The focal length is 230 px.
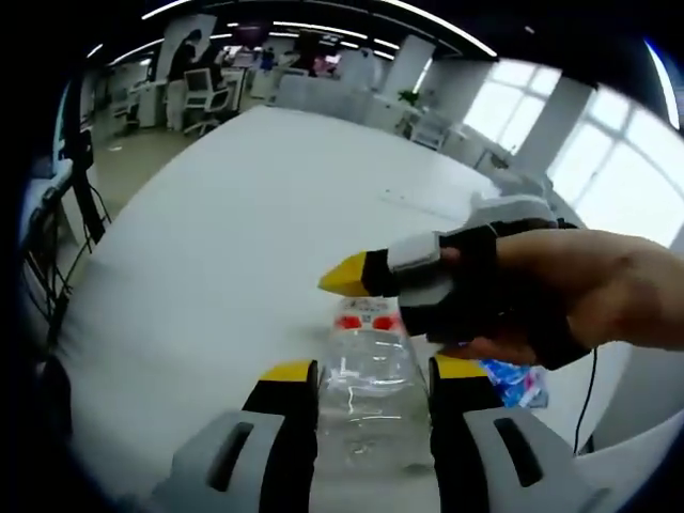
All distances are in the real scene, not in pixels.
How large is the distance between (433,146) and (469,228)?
3.23 m

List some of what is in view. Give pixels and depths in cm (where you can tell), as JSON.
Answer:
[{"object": "bottle", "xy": [369, 390]}, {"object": "table", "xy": [246, 224], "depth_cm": 26.8}]

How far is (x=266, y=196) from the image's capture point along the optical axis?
321mm

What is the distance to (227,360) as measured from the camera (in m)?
0.16

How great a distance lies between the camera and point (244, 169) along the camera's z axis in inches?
13.87

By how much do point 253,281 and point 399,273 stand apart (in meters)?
0.16

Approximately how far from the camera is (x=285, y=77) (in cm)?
67.8

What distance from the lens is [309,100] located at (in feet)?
2.56

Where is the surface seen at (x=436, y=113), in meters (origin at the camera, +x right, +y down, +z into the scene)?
(0.988, -2.041, 2.497)

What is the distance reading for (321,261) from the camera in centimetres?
27.2

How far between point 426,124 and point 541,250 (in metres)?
3.24

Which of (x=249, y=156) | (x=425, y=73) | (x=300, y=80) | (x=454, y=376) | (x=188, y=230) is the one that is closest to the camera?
(x=454, y=376)

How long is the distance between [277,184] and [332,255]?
17.8 cm

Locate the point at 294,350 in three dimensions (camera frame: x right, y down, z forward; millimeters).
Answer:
(-64, 79, 190)

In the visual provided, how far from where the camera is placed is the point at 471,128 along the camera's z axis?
3.04 m

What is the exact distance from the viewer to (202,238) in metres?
0.23

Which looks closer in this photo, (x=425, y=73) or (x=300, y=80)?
(x=300, y=80)

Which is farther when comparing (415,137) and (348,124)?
(415,137)
